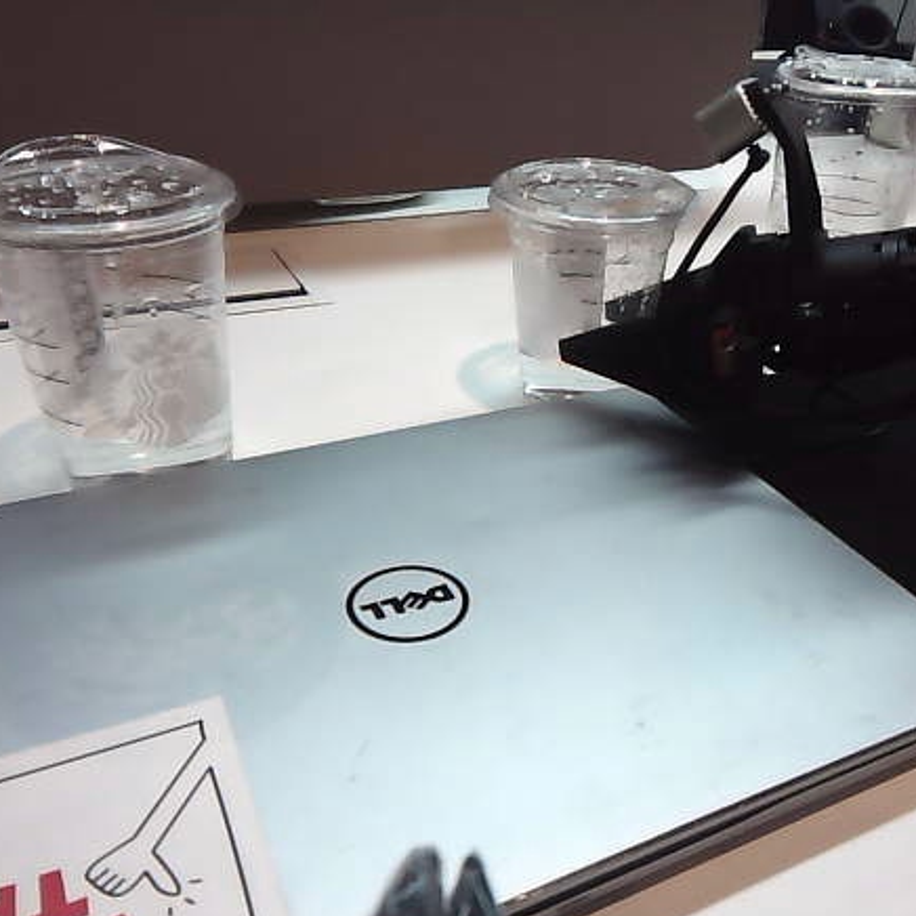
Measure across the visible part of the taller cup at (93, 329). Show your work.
True span: about 12.9 cm
Endpoints: (93, 137), (93, 475)
Apparent span = 475 - 137 = 338 px
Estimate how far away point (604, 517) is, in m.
0.37
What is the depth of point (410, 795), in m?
0.25
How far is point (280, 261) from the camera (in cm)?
64.4
